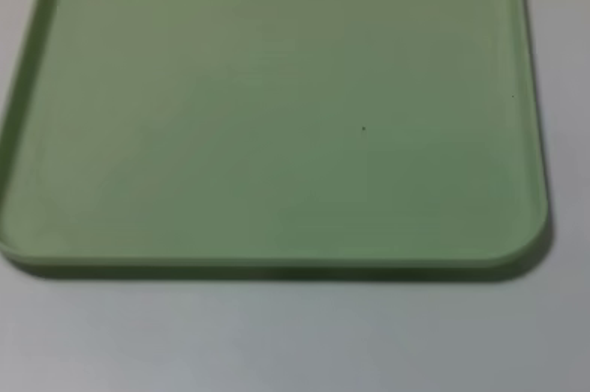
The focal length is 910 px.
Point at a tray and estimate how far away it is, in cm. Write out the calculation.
Pixel: (270, 92)
Edges: (9, 95), (535, 95)
Span in the image = 535 − 9 = 526 px
Actual span ≈ 26.0 cm
Distance = focal length × actual span / span in the image = 910 × 26.0 / 526 = 45.0 cm
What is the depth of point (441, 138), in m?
0.440
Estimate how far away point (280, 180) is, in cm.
43.1
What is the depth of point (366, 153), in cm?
43.7
